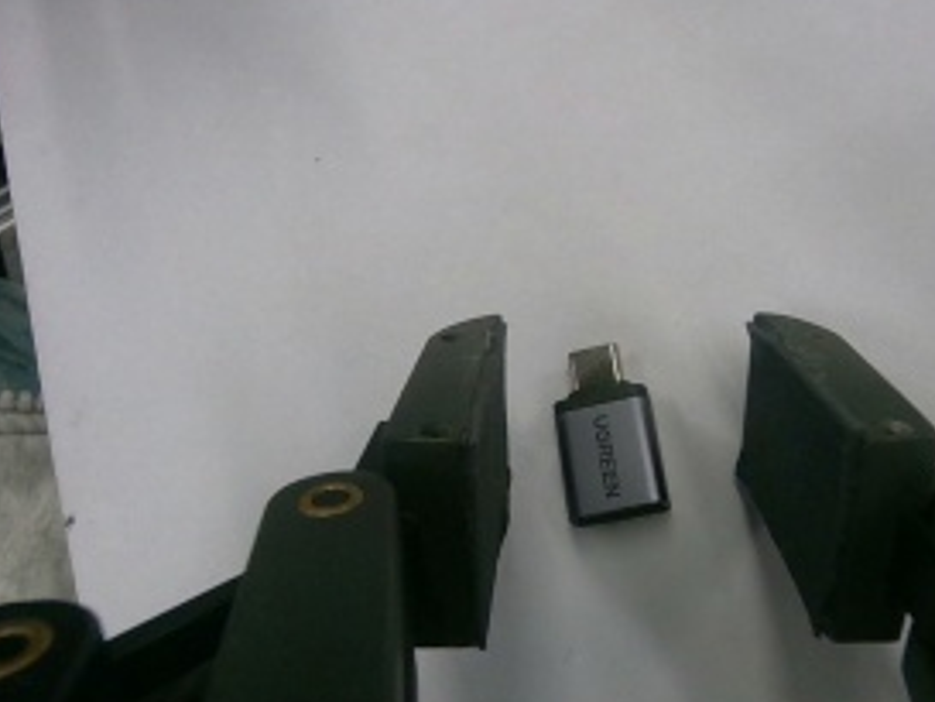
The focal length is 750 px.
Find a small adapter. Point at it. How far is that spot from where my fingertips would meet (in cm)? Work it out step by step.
Where the fingertips would meet: pixel (633, 437), depth ≈ 11.2 cm
Small adapter: pixel (604, 416), depth ≈ 10.5 cm
Ahead = object depth − fingertip depth = 10.5 − 11.2 = -0.7 cm
Right of the fingertips ≈ -0.5 cm
Down from the fingertips ≈ -0.3 cm
Distance = √(ahead² + right² + down²) = √((-0.7)² + (-0.5)² + (-0.3)²) = 0.9 cm
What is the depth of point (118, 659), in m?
0.061
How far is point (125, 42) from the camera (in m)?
0.171
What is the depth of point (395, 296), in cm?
13.0
